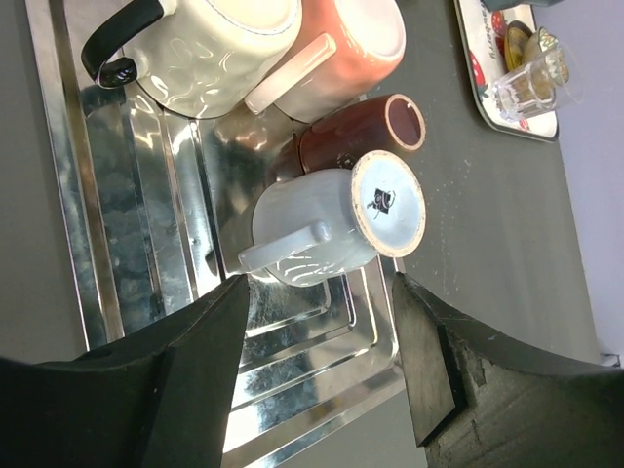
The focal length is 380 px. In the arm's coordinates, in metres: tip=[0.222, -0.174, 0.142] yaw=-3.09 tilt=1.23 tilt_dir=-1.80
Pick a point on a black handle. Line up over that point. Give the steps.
Black handle: at (120, 28)
Spot straight below the gripper: (200, 305)
Gap right in the image ≈ -0.076 m
Gap up in the image ≈ 0.124 m
Image right, in the arm's axes = (cos(yaw), sin(yaw)) = (cos(-3.09), sin(-3.09)) = (-0.999, -0.052)
Image up, in the arm's axes = (-sin(yaw), cos(yaw)) = (0.052, -0.999)
Move = gap right * image right + gap up * image up = -0.076 * (-0.999, -0.052) + 0.124 * (0.052, -0.999) = (0.082, -0.120) m
Goal = tip + move = (0.222, -0.174) + (0.082, -0.120) = (0.304, -0.294) m
Distance to move = sqrt(0.082^2 + (-0.120)^2) = 0.145 m
Lined up to begin with (within 0.02 m)? 0.145 >= 0.02, so no
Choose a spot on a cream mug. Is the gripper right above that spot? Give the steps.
Cream mug: at (198, 54)
Spot straight below the gripper: (200, 305)
Gap right in the image ≈ -0.039 m
Gap up in the image ≈ 0.126 m
Image right, in the arm's axes = (cos(yaw), sin(yaw)) = (cos(-3.09), sin(-3.09)) = (-0.999, -0.052)
Image up, in the arm's axes = (-sin(yaw), cos(yaw)) = (0.052, -0.999)
Move = gap right * image right + gap up * image up = -0.039 * (-0.999, -0.052) + 0.126 * (0.052, -0.999) = (0.046, -0.124) m
Goal = tip + move = (0.222, -0.174) + (0.046, -0.124) = (0.268, -0.298) m
Distance to move = sqrt(0.046^2 + (-0.124)^2) = 0.132 m
Lined up (within 0.02 m)? 0.132 >= 0.02, so no
